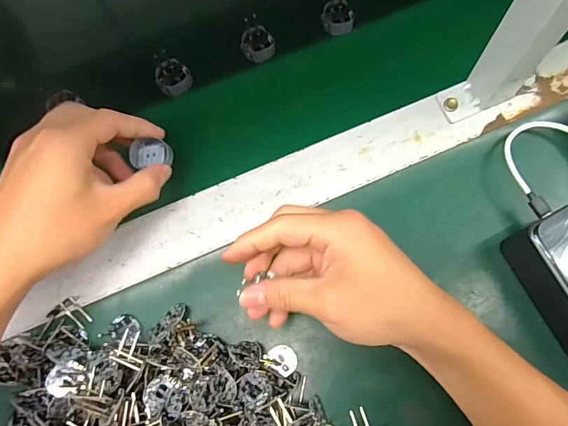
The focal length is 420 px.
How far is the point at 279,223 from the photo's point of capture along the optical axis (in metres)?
0.26

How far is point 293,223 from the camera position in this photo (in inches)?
10.07

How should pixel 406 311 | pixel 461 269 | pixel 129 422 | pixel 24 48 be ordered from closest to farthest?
pixel 406 311
pixel 129 422
pixel 461 269
pixel 24 48

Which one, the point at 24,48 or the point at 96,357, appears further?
the point at 24,48

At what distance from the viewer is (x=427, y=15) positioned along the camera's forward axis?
14.73 inches

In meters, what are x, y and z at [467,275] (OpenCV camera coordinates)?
(0.148, 0.050, 0.322)

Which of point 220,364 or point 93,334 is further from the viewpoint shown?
point 93,334

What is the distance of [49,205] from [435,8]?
0.34 metres

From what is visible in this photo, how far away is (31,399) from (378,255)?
262 mm

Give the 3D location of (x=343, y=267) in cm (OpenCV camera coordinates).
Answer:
(3.5, 3.1, 23.6)

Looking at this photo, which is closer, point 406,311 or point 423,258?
point 406,311

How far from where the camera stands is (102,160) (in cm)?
33.0

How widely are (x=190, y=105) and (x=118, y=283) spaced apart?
159 mm

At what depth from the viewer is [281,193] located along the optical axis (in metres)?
0.35

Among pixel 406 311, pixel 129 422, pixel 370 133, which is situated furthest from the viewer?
pixel 370 133

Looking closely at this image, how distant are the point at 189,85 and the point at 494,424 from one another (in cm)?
35.6

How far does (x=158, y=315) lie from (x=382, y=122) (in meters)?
0.24

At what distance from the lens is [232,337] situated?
1.063ft

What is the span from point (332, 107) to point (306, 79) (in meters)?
0.03

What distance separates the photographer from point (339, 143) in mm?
357

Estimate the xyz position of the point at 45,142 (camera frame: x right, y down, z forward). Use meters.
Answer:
(-0.139, -0.040, 0.268)

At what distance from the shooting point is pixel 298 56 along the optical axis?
382 millimetres

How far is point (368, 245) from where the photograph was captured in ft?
0.78
